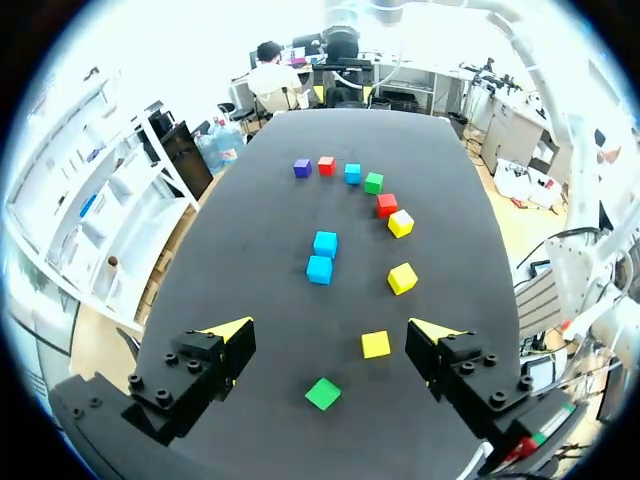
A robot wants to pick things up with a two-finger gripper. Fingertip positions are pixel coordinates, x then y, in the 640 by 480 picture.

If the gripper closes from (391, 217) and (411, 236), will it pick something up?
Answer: Yes

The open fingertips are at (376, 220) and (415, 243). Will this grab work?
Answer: Yes

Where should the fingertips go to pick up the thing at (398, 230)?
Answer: [[379, 228], [419, 225]]

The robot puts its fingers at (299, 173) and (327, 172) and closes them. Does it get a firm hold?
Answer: No

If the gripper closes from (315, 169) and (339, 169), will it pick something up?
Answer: Yes

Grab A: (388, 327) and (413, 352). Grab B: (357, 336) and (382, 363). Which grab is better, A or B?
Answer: B

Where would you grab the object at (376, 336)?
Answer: [[354, 349], [393, 342]]

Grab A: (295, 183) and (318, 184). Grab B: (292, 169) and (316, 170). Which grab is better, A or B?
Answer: B

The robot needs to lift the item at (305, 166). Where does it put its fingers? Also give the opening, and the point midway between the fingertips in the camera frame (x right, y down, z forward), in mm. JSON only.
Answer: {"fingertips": [[293, 176], [314, 168]], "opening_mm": 54, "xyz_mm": [-58, -167, 461]}

